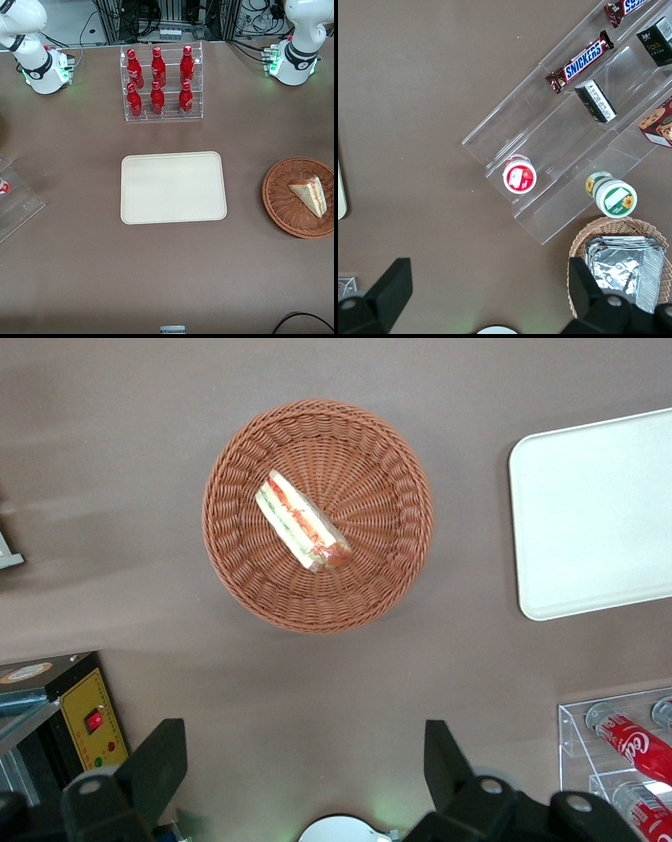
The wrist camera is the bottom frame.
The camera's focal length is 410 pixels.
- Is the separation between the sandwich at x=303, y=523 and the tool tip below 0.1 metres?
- no
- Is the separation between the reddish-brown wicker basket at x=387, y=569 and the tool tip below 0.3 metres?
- no
